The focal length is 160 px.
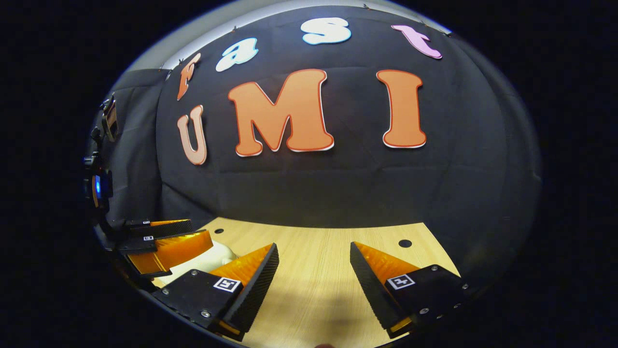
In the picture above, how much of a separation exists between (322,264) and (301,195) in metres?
0.29

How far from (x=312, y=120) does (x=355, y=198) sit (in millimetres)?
336

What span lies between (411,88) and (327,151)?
385 millimetres

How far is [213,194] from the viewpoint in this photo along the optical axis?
2.168ft

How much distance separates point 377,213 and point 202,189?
0.83 m

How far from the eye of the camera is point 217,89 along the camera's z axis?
0.46 metres

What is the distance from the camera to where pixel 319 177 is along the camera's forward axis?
0.52m

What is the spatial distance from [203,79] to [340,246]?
1.02 metres

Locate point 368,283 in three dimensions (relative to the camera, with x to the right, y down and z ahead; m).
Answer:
(0.043, 0.087, 0.084)

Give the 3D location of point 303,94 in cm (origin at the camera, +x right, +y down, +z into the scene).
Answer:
(-2.1, -29.0, 41.2)

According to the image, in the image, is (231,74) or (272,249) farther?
(231,74)

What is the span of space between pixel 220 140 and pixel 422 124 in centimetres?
73.9

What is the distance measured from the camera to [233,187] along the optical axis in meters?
0.61

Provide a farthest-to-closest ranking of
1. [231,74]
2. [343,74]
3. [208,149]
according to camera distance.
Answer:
[208,149], [231,74], [343,74]

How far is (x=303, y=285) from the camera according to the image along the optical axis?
1.148 ft

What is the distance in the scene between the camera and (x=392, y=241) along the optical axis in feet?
1.61

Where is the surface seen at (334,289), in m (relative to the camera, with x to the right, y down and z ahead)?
(0.067, 0.348, 0.326)

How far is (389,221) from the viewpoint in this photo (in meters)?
0.57

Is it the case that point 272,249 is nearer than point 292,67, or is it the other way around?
point 272,249

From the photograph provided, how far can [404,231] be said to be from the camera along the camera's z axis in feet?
1.75

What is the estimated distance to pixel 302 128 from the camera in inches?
17.82

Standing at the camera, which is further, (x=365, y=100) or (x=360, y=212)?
(x=360, y=212)

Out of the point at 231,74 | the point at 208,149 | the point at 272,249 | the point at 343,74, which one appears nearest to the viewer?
the point at 272,249
